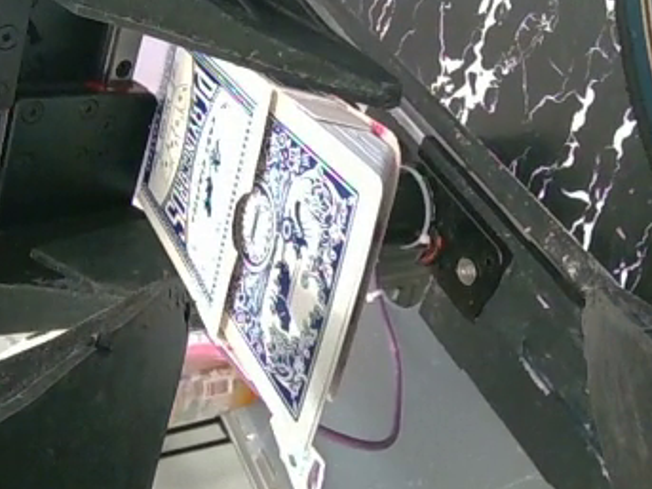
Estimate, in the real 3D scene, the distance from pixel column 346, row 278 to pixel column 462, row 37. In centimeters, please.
42.7

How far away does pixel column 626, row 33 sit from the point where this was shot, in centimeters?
39.9

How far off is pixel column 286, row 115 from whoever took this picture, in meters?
0.160

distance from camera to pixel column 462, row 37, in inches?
20.7

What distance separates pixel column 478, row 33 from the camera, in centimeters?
51.2

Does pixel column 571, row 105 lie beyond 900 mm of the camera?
no

